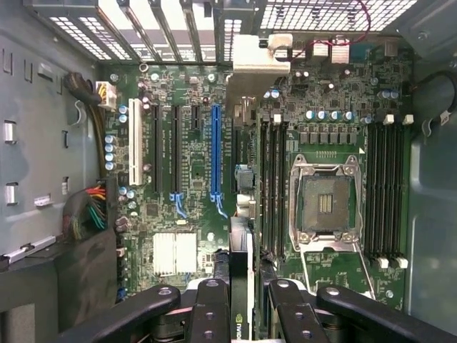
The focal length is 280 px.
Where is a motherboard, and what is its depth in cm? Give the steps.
Position in the image: (325, 116)
Edges: (106, 166), (407, 178)
Apparent span = sqrt((407 - 106)**2 + (178 - 166)**2) = 301 px
Real span ~ 31.5 cm
Distance = focal length * real span / apparent span = 280 * 31.5 / 301 = 29.3 cm
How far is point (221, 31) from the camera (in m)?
0.213
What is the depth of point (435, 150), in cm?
26.7
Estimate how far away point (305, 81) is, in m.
0.291
